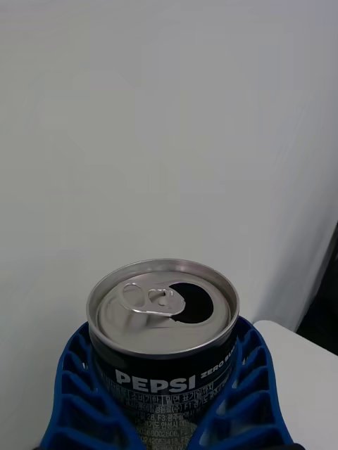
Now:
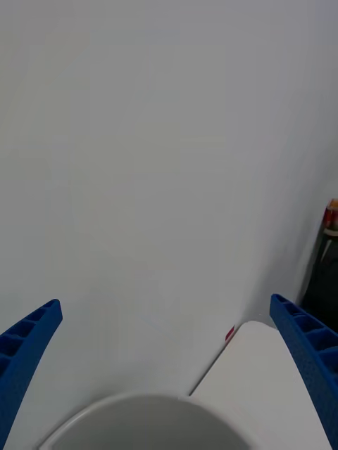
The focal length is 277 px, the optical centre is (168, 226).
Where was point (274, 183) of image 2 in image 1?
[297, 181]
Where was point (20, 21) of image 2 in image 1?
out of view
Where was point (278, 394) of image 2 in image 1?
[292, 397]
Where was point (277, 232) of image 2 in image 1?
[295, 232]
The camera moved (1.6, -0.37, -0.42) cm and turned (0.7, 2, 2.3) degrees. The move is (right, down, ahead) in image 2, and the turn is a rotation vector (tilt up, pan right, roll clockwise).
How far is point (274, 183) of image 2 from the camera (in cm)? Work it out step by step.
Same point in image 1: (297, 181)
Lens distortion: small
Corrected for the turn = (297, 181) rotated by (-0.7, -2, -2.3) degrees = (283, 180)
Parallax in x = 283 - 274 = 9 px, too small to triangulate
Depth by eye ≈ 51.4 cm
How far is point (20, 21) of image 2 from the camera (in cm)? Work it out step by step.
Same point in image 1: out of view, so can't triangulate
Depth by eye ≈ 12.6 cm
